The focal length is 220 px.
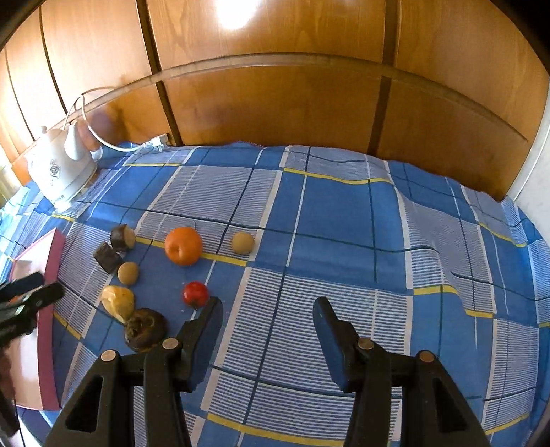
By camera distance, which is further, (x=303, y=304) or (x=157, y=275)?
(x=157, y=275)

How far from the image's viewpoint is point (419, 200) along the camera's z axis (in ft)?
0.909

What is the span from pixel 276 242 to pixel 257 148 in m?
0.195

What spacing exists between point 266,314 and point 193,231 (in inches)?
4.41

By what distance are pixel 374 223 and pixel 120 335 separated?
321 millimetres

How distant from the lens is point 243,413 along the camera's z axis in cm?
12.7

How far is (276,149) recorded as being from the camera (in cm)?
35.1

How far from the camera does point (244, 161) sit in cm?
33.5

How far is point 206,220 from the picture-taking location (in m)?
0.264

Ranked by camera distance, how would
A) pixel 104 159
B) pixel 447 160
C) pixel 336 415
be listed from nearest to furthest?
pixel 336 415
pixel 447 160
pixel 104 159

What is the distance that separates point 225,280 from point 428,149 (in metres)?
0.398

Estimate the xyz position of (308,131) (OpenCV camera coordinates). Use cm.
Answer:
(5.9, -16.1, 35.6)

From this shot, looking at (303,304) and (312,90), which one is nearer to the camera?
(303,304)

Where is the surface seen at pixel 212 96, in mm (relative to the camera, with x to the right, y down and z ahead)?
(-108, -229, 330)

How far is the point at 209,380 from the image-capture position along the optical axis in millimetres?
147

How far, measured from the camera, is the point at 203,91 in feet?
1.060

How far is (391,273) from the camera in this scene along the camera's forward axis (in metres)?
0.205

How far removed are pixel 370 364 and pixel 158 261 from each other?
24.1cm

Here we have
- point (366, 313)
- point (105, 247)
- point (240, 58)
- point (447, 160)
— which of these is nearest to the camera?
point (366, 313)

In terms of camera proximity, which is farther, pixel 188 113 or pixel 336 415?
pixel 188 113

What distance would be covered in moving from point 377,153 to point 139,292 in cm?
42.5

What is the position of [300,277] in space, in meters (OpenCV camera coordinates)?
(0.025, 0.053, 0.211)

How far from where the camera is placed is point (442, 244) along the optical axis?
22.5 cm
